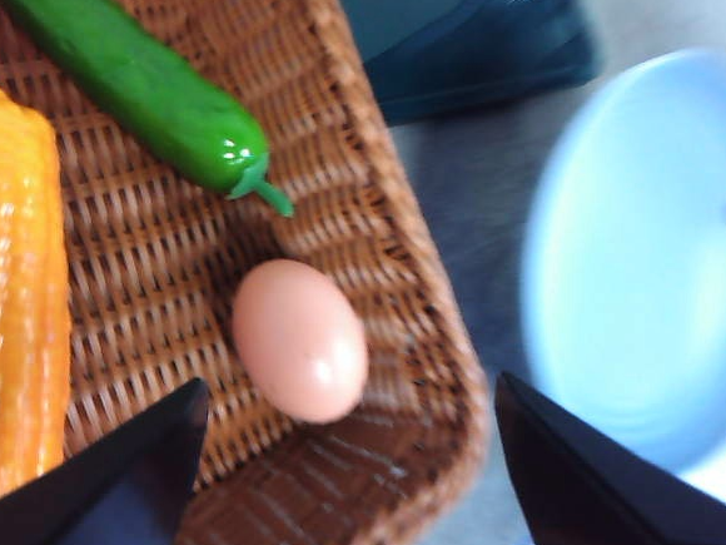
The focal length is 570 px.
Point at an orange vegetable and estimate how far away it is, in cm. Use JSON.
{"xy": [6, 368], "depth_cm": 14.1}
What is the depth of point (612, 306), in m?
0.339
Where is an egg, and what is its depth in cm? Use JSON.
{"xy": [298, 331], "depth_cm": 19.3}
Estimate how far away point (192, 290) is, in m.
0.214
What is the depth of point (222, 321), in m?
0.219
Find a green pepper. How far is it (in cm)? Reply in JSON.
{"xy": [189, 122], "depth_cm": 19.3}
